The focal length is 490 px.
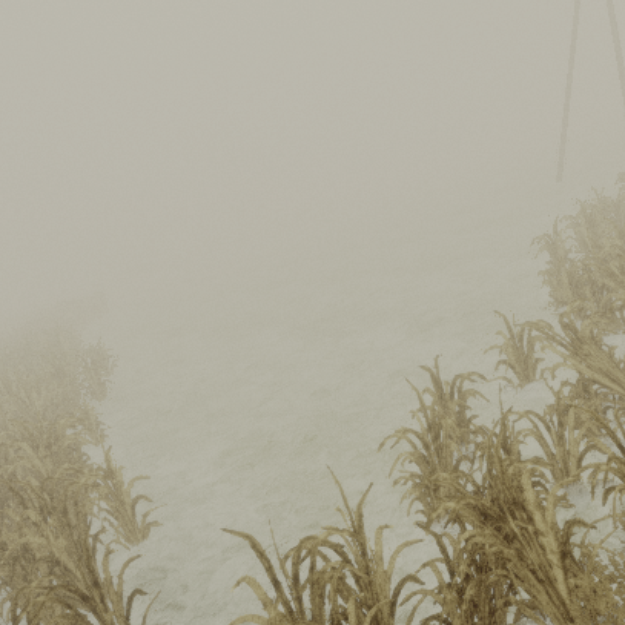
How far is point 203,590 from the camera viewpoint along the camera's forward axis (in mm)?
5923

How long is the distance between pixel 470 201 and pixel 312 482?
29605 mm

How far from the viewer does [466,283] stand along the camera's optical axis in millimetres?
15176

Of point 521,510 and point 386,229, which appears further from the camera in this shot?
point 386,229

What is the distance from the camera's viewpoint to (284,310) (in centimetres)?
2102

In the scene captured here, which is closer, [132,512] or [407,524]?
[407,524]

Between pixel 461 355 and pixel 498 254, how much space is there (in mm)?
8525

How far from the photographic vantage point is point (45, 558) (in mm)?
5581

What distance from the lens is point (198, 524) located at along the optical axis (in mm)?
7398

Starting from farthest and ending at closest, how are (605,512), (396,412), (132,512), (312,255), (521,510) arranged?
(312,255), (396,412), (132,512), (605,512), (521,510)

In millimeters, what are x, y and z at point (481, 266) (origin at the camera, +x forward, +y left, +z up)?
(16461, -5865, 1585)

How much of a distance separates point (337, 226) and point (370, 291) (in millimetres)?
33142

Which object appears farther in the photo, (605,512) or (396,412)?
(396,412)

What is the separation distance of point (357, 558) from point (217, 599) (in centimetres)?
276

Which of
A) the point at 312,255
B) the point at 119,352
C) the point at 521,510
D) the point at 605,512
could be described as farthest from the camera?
the point at 312,255

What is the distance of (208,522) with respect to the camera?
24.2 ft

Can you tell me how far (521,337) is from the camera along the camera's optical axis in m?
6.77

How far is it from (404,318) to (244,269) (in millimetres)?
27227

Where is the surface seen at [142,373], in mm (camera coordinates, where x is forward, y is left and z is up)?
(17906, 5811, -2180)

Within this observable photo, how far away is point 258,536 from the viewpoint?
21.7ft
